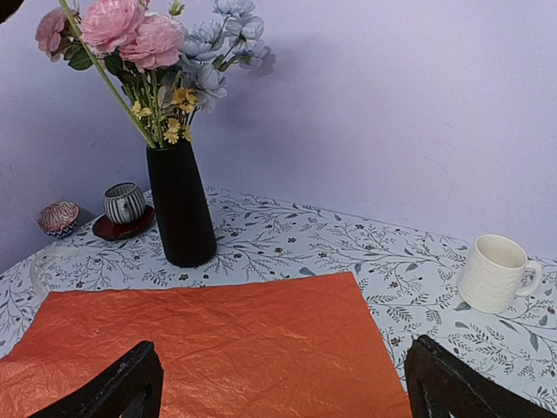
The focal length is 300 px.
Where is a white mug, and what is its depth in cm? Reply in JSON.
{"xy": [493, 274], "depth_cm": 32.5}
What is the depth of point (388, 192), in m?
0.57
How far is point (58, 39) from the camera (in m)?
0.27
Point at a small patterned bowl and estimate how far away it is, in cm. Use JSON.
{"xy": [58, 218], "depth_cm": 60.4}
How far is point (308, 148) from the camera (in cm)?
62.6
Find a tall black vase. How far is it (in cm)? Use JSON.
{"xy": [180, 205], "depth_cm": 44.8}
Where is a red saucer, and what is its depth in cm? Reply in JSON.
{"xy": [124, 231], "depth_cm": 59.2}
